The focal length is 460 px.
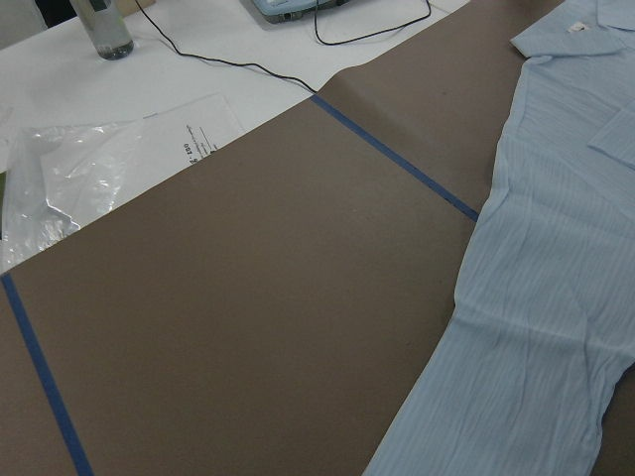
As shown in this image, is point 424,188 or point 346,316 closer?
point 346,316

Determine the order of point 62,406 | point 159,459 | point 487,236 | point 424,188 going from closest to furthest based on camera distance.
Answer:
point 159,459, point 62,406, point 487,236, point 424,188

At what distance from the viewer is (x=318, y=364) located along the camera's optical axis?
38.5cm

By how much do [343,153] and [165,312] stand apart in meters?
0.257

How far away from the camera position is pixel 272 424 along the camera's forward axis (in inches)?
14.17

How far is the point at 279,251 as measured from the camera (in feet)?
1.490

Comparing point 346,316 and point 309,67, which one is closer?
point 346,316

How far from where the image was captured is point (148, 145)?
71.2cm

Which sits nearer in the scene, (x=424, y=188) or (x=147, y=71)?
(x=424, y=188)

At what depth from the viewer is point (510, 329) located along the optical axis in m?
0.384

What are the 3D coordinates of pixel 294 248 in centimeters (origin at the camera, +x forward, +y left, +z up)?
(45.5, 2.4, -0.8)

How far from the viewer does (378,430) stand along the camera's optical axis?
0.351 meters

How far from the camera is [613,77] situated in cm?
55.4

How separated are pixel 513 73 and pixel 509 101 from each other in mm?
54

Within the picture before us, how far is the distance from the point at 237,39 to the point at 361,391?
2.393 ft

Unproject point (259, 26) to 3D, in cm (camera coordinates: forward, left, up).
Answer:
(88.4, 11.2, 41.1)

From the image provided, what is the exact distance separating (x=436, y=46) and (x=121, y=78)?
21.73 inches

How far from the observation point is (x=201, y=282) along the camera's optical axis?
0.442m

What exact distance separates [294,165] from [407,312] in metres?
0.216

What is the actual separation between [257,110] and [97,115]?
27.3 centimetres

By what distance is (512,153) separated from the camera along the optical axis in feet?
1.628

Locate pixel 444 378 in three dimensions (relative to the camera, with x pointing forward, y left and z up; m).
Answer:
(0.368, -0.101, -0.110)

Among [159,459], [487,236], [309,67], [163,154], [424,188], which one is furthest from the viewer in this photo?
[309,67]
